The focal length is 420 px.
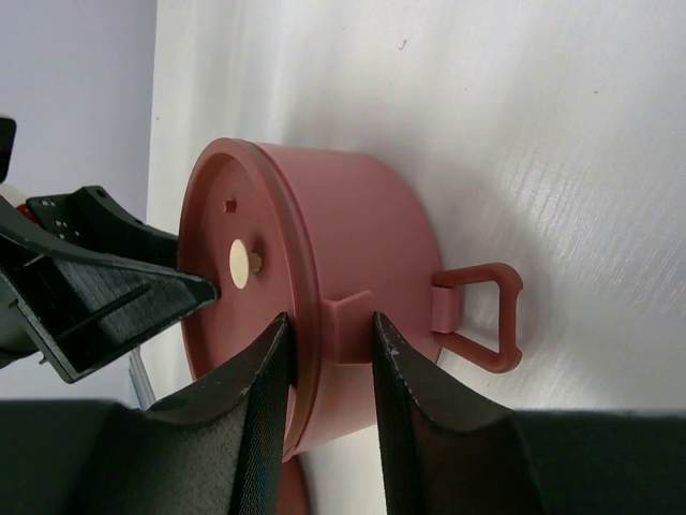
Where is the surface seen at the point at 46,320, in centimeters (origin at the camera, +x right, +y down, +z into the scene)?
(-14.6, 2.9, 20.5)

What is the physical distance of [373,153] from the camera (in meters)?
0.21

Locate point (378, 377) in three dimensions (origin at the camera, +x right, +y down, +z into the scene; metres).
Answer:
(0.009, 0.029, 0.103)

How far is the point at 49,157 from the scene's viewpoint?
575 millimetres

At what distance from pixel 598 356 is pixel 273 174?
120mm

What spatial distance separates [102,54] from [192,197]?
47.7 centimetres

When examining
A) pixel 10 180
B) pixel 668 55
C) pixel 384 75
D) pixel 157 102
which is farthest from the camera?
pixel 10 180

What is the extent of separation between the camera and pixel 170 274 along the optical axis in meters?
0.21

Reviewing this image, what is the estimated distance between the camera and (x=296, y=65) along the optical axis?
10.15 inches

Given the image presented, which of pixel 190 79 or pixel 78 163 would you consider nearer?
pixel 190 79

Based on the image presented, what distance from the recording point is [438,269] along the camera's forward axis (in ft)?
0.55

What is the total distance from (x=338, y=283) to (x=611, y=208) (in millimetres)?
85

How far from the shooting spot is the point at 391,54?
192 mm

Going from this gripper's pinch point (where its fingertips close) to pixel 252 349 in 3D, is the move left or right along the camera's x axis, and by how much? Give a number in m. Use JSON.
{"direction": "left", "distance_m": 0.019}

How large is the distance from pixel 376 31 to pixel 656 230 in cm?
14.9

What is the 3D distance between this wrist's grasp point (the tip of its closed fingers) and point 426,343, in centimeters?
4.3

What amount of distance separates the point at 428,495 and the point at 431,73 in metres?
0.16

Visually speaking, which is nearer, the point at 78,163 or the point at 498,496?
the point at 498,496

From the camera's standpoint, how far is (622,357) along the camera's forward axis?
12.3 cm

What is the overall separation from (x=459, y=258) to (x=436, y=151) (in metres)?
0.04

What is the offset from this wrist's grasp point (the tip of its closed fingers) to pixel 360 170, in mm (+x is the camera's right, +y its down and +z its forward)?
(11, -57, 21)

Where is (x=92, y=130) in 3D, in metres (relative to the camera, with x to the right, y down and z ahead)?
(-0.354, -0.185, 0.588)

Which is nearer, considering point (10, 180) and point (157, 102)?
point (157, 102)

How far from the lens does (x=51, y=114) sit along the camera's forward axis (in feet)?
1.82

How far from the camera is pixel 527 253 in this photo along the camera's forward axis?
0.14 meters

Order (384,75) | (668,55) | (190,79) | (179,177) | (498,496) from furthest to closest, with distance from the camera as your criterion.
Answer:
(179,177) → (190,79) → (384,75) → (668,55) → (498,496)

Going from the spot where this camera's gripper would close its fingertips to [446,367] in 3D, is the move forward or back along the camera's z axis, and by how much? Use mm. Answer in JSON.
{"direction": "forward", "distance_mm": 29}
